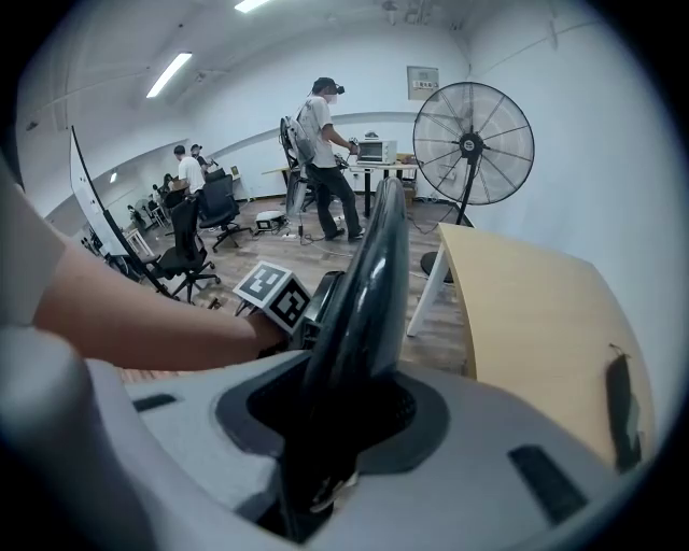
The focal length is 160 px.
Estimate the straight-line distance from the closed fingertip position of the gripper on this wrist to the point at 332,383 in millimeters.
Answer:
43

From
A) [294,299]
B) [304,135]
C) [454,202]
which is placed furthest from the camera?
[454,202]

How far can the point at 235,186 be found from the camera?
11.745 feet

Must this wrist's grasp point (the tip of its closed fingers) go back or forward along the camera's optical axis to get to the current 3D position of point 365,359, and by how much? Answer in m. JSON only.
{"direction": "back", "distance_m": 0.044}

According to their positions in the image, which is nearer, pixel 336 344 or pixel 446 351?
pixel 336 344

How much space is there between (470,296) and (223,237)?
9.187 ft

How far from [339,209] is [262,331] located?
2667mm

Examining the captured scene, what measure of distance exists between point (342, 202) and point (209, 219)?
1897 mm

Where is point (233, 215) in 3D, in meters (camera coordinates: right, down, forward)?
(-1.462, -0.838, 2.035)

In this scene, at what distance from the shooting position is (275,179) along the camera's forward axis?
322.1 centimetres

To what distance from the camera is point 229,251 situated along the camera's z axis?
206.4 centimetres

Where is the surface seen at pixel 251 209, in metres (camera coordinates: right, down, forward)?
(-1.844, -1.430, 3.211)

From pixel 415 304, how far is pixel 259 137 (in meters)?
4.032

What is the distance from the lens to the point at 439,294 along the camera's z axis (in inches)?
47.22

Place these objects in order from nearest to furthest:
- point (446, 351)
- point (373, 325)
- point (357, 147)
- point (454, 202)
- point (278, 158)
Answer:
point (373, 325)
point (446, 351)
point (357, 147)
point (454, 202)
point (278, 158)

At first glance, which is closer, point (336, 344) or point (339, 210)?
point (336, 344)

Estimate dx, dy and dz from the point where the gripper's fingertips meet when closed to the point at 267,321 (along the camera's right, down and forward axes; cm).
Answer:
(-8.2, 0.9, 9.4)

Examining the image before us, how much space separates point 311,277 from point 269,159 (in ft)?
10.132

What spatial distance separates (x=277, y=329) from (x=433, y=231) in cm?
222.0

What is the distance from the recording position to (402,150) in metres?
2.245

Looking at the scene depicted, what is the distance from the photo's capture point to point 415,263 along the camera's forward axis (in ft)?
4.905

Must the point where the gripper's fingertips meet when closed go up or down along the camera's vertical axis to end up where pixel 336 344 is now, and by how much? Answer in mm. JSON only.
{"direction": "up", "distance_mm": 24}

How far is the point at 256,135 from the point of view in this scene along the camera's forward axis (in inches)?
99.82

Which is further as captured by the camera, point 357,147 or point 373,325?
point 357,147

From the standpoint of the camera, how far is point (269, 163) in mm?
2971

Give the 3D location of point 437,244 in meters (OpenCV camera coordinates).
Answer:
(1.170, -0.337, 1.668)

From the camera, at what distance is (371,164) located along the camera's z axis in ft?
5.250
